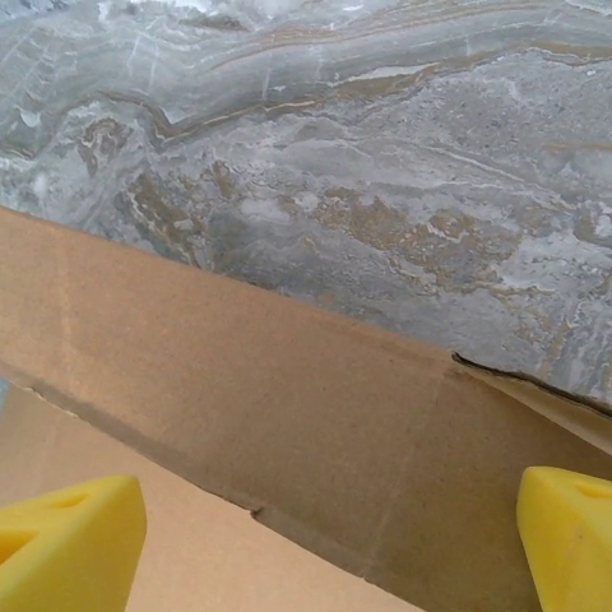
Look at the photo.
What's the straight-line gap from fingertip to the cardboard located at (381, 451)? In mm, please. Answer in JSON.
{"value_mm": 16}
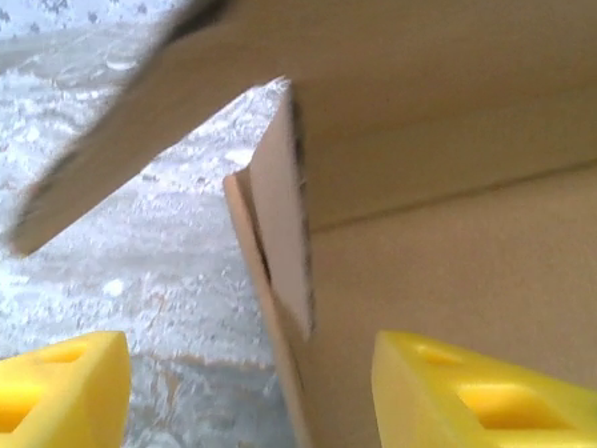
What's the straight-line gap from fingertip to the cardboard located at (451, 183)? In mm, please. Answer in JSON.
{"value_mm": 192}
